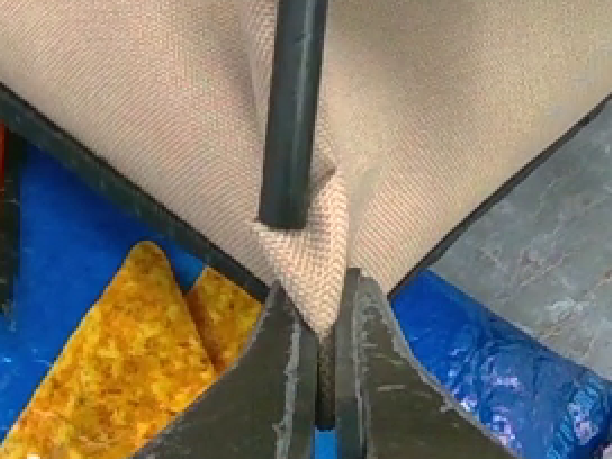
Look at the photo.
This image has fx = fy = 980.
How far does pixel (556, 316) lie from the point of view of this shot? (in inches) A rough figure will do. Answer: approx. 13 in
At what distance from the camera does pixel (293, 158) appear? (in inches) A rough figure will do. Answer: approx. 5 in
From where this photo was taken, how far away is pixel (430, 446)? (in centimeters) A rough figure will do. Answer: approx. 8 cm
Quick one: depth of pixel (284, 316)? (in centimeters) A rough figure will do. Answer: approx. 12 cm
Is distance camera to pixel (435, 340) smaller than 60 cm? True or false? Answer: true
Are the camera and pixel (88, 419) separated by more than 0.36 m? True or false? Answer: false
